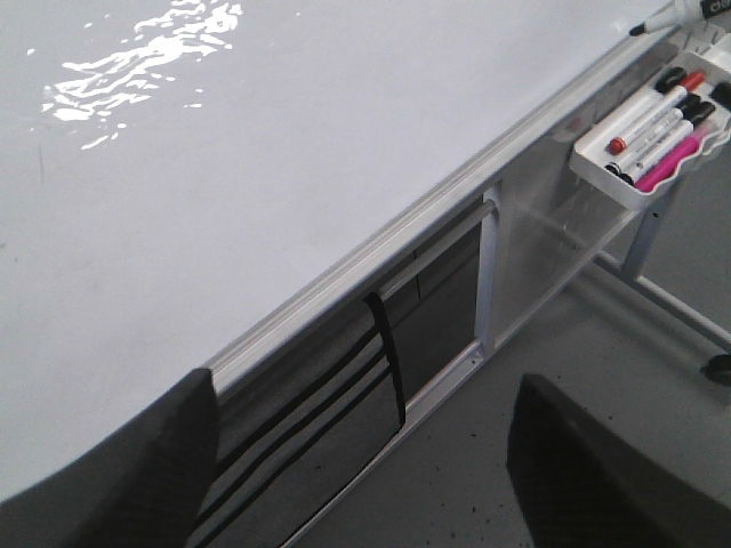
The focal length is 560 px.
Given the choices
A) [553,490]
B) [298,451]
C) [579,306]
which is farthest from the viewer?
[579,306]

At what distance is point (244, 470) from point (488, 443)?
2.396ft

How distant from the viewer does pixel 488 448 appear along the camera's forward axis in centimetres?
105.9

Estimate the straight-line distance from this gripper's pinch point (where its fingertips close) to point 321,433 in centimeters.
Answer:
39.9

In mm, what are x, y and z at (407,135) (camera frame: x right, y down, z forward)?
(24, -68, 332)

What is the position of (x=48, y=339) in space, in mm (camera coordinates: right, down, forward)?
(-144, 40, 258)

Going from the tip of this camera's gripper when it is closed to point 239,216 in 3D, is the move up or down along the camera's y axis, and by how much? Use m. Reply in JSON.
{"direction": "up", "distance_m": 0.051}

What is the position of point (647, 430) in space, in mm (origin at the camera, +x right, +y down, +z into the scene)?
(517, 331, 1047)

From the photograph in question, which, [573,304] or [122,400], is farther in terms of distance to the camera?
[573,304]

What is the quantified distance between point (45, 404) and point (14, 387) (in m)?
0.016

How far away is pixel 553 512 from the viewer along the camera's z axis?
0.094 metres

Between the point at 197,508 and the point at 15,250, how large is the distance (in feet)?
0.635

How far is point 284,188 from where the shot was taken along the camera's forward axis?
0.301m

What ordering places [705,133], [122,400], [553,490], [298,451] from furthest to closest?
[705,133], [298,451], [122,400], [553,490]

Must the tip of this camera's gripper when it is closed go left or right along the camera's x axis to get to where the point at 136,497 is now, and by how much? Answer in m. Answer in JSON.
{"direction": "left", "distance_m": 0.030}

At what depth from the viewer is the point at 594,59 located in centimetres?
39.5

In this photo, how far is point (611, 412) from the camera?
3.528ft

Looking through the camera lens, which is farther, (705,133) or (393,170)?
(705,133)

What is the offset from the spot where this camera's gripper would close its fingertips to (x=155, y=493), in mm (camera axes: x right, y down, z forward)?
(-30, 2, -34)

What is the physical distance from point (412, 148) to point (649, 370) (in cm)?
98.4

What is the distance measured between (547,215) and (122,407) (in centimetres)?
45.6

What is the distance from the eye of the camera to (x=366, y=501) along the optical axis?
1.025 meters

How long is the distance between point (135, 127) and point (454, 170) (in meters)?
0.186

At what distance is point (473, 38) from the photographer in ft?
1.122

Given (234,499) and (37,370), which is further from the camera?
(234,499)

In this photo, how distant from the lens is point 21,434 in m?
0.259

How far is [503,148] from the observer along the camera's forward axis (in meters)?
0.368
